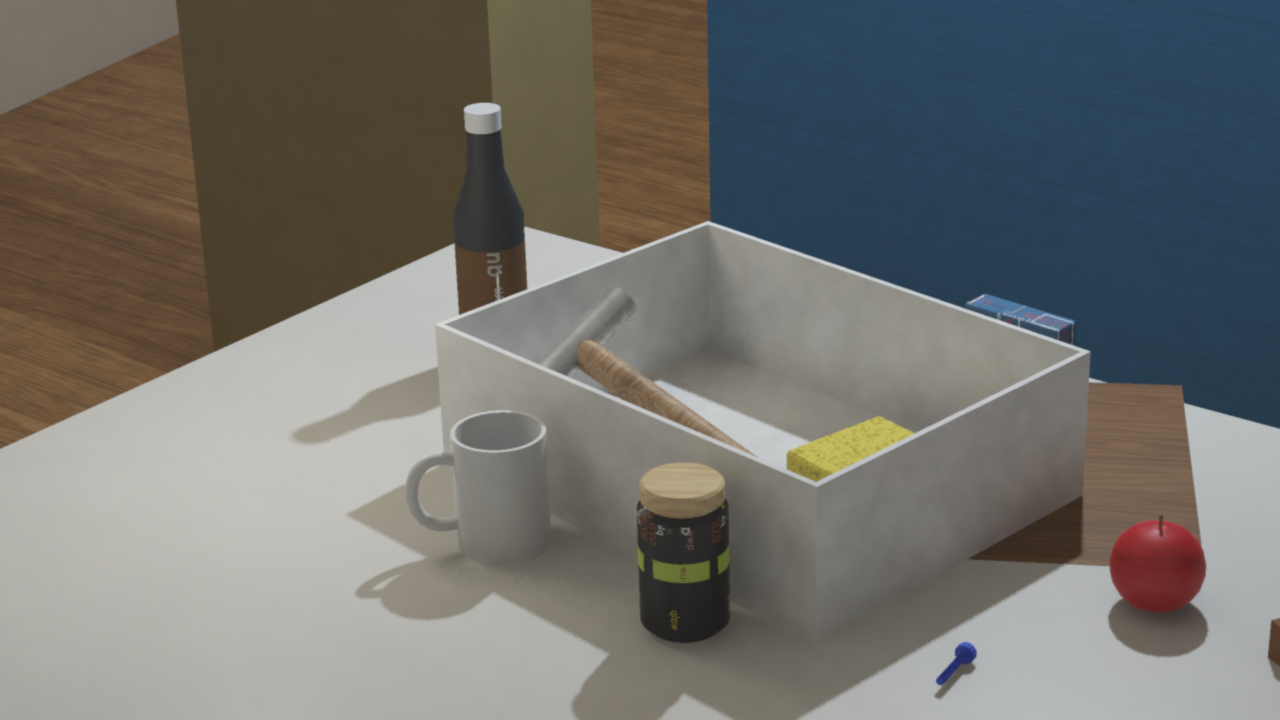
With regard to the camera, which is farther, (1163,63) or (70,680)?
(1163,63)

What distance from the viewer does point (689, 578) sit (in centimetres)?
164.2

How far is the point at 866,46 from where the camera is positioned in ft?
8.242

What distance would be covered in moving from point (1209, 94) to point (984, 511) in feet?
2.279

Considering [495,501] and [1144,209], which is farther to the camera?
[1144,209]

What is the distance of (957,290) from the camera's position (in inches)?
100.24

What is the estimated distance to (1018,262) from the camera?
97.86 inches

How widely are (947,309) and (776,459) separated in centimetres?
17.8

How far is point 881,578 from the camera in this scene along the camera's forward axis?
169.7 cm

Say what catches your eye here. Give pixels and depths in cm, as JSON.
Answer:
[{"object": "bolt", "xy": [962, 656], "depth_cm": 162.5}, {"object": "mug", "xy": [493, 488], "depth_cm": 175.1}]

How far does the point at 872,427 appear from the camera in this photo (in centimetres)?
188.6

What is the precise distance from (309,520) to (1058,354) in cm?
58.0

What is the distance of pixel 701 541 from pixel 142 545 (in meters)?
0.455

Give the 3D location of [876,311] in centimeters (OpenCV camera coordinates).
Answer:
(19.0, -3.9, 194.6)

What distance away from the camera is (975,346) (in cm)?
187.9

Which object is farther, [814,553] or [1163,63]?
[1163,63]

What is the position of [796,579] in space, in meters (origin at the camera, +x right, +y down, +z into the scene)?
(0.107, 0.150, 1.660)

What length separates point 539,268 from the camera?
7.553 ft
